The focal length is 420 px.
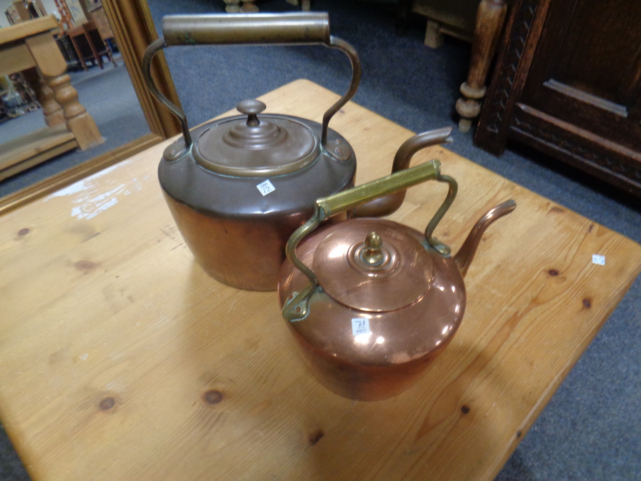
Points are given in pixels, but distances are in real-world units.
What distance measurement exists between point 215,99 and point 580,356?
6.10 ft

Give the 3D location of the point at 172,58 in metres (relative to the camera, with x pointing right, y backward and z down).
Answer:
(-0.83, -2.33, -1.02)

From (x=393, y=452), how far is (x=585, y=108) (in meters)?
1.27

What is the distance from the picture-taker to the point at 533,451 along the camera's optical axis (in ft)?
3.11

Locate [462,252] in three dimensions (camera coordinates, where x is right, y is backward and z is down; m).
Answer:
(0.20, -0.59, 0.02)

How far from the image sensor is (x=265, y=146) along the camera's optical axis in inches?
23.2

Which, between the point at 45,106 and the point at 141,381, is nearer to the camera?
the point at 141,381

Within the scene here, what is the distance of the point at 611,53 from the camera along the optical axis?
1.20m

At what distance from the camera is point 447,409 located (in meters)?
0.57

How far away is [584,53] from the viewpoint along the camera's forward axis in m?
1.25

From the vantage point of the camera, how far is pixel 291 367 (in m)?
0.62

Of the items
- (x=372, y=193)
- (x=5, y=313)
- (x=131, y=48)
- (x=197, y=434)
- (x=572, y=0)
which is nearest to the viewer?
(x=372, y=193)

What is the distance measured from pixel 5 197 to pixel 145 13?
802 mm

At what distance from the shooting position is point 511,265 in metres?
0.75

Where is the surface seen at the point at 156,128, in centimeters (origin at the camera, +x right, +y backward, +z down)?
(-65, -166, -44)

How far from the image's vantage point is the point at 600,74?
125 cm

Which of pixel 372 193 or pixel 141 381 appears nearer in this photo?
pixel 372 193

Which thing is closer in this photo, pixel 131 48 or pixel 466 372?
pixel 466 372

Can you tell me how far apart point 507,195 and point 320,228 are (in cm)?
49

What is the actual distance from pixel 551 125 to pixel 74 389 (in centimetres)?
151

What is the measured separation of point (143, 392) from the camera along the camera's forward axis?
1.93 ft

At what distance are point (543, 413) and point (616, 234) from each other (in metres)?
0.48

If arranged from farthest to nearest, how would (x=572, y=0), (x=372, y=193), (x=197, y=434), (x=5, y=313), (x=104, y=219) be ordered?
(x=572, y=0) → (x=104, y=219) → (x=5, y=313) → (x=197, y=434) → (x=372, y=193)
